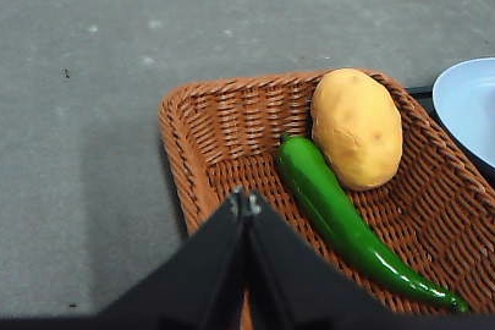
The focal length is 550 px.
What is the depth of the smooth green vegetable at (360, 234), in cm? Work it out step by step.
Real span ≈ 13.5 cm
Opposite edges: (280, 150), (424, 301)
Apparent span = √((424 − 280)² + (301 − 150)²) = 209 px
Depth = focal length × real span ÷ apparent span = 550 × 13.5 ÷ 209 = 35.5 cm
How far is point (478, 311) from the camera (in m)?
0.33
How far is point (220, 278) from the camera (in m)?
0.09
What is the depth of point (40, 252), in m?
0.36
